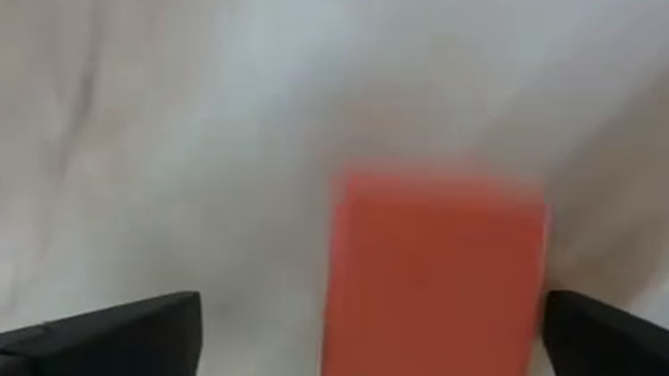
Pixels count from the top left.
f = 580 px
What's the straight-line gap from fingertip to the red cube located at x=433, y=305? (in inches)
0.7 inches
